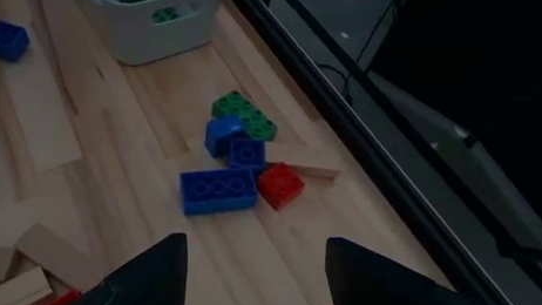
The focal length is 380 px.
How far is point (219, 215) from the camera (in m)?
0.34
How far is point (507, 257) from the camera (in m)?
1.36
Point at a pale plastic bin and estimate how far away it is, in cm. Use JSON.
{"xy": [142, 41], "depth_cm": 39.6}
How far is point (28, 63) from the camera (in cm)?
40.3
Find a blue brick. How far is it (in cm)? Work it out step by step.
Position in the image: (217, 190)
Edges: (182, 194), (255, 188)
Size in the image = √((255 − 182)² + (194 − 188)²) = 73 px
Real size ≈ 6.4 cm
Distance from the camera = focal length × real size / size in the image = 380 × 6.4 / 73 = 33.3 cm
